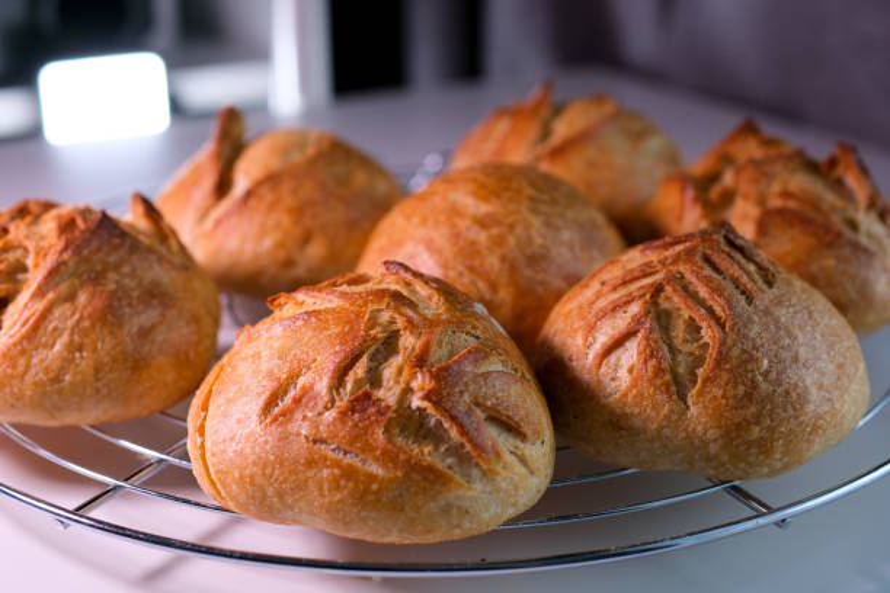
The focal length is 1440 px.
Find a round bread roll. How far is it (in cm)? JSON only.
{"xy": [373, 413], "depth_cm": 37.4}
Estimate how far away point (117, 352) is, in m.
0.431
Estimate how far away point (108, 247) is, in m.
0.441
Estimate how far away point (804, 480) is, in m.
0.426
